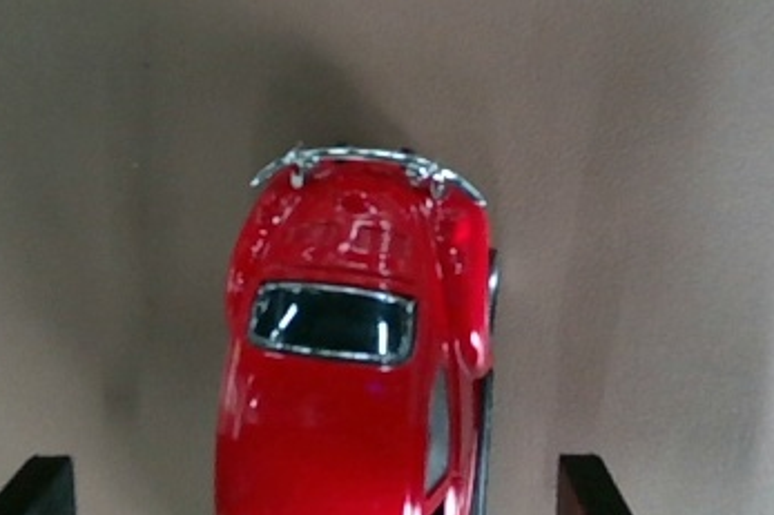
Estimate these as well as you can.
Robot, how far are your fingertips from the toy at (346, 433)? about 1.7in
